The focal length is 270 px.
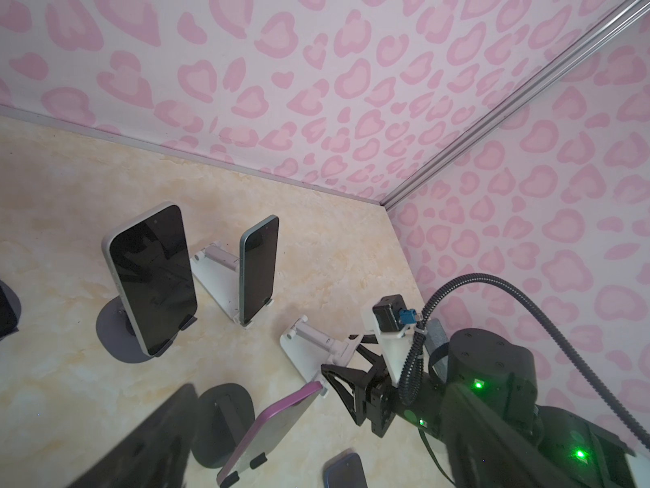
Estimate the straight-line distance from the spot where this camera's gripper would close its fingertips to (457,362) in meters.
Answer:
0.20

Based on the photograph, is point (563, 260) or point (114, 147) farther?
point (563, 260)

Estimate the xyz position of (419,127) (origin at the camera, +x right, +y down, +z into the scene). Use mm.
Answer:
(228, -265, 663)

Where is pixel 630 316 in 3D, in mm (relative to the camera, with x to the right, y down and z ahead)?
(587, 129, 532)

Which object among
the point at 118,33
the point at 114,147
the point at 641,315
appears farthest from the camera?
the point at 641,315

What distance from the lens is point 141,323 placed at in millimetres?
254

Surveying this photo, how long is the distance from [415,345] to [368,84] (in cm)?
44.7

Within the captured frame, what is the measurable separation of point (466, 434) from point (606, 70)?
0.81 metres

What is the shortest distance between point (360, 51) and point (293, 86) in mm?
124

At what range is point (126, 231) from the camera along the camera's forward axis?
210mm

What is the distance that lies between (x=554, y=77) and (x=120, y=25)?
812 millimetres

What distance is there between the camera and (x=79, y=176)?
365 mm

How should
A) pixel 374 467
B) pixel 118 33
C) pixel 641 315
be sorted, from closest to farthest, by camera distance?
pixel 118 33
pixel 374 467
pixel 641 315

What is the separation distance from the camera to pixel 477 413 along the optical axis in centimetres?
7.9

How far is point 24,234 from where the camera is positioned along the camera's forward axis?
302mm

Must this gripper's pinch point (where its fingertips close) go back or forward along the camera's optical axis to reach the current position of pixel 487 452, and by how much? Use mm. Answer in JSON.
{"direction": "back", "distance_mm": 21}

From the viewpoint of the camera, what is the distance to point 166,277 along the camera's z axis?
26.6 centimetres

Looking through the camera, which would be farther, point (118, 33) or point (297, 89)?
point (297, 89)

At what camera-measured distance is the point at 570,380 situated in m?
0.59

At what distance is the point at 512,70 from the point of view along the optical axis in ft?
1.95

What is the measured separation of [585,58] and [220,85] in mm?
739

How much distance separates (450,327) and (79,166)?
87.0 cm

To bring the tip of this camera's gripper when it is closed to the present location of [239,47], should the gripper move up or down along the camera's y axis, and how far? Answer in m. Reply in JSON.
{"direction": "up", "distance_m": 0.319}

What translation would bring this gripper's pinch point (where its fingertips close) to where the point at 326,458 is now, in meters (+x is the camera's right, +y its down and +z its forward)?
(0.003, 0.247, 0.308)

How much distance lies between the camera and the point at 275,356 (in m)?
0.43

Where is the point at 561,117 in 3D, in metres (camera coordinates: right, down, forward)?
(0.525, -0.262, 0.610)
